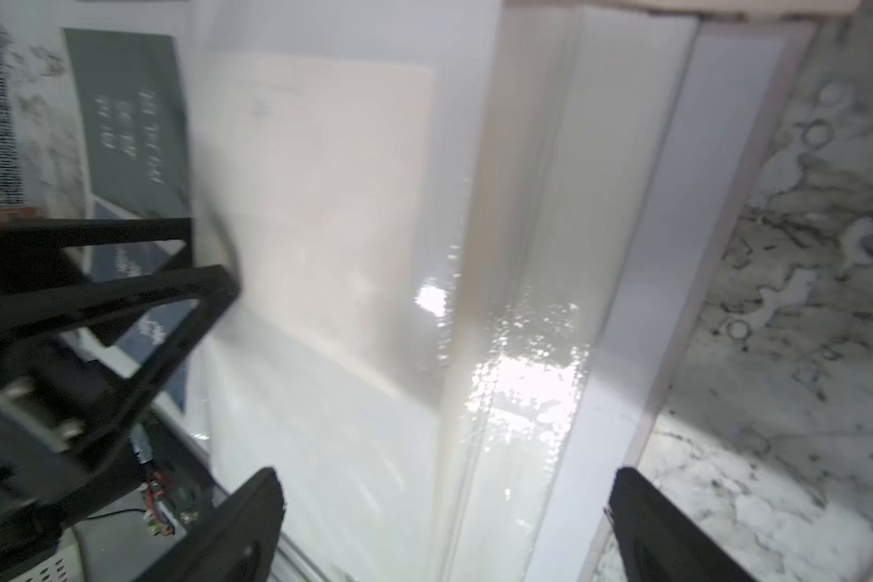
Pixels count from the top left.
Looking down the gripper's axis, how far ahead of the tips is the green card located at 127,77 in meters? 0.185 m
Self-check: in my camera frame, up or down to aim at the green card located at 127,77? Up
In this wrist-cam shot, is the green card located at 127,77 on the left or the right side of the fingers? Left
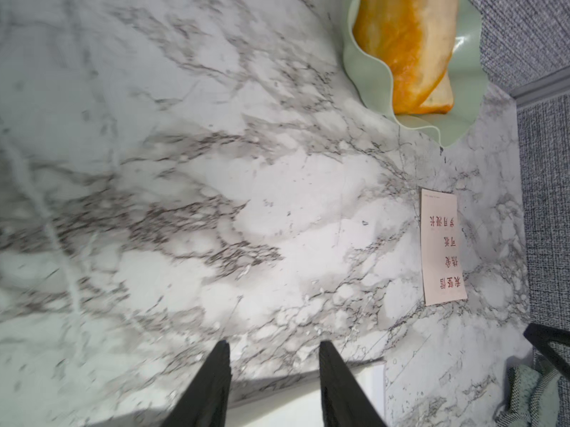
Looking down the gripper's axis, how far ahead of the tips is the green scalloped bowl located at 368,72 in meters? 0.194 m
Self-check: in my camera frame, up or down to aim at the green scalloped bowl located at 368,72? Up
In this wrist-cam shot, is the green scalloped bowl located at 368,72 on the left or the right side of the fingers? Right
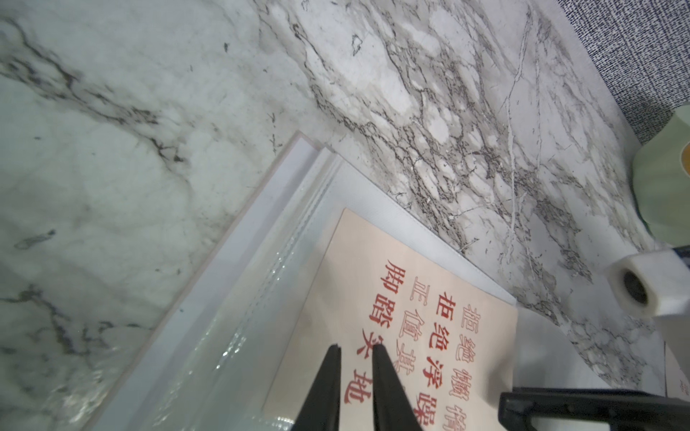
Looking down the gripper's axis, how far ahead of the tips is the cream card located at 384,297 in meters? 0.036 m
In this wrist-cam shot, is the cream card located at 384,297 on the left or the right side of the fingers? Right
